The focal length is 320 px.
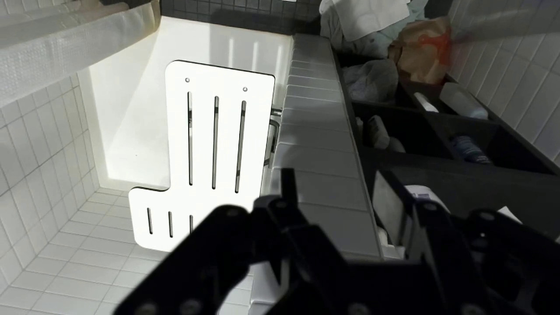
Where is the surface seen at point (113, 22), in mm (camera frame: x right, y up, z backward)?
(-557, 449, -1069)

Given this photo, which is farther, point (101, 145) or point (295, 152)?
point (101, 145)

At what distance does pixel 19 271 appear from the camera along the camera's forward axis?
1.371 m

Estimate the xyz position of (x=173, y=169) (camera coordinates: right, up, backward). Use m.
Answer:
(-0.409, -0.049, -1.226)

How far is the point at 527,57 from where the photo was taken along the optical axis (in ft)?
2.694

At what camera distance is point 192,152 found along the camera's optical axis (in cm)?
117.9

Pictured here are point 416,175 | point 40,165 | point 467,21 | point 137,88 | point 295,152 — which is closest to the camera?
point 295,152

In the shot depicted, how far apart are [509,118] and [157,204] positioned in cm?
125.4

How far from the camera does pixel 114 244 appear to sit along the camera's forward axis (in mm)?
1559

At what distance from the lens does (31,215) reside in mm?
1405

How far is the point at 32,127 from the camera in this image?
4.358 ft

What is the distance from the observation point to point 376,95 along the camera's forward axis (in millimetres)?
1002

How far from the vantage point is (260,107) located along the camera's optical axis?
3.504 ft

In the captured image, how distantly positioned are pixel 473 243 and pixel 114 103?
1810 mm

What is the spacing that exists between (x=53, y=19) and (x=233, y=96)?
0.556m

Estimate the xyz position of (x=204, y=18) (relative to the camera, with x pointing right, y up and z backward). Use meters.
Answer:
(-0.340, 0.616, -1.423)

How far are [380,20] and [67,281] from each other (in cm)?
170.7

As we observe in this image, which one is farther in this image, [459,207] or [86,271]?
[86,271]

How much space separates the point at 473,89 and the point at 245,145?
0.776 m

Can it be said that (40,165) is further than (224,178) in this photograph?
Yes

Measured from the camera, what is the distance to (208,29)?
1.446 metres

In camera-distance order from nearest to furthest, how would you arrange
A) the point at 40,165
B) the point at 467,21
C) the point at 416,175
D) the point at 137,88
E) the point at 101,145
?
the point at 416,175, the point at 467,21, the point at 40,165, the point at 137,88, the point at 101,145

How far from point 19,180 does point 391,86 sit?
1478mm
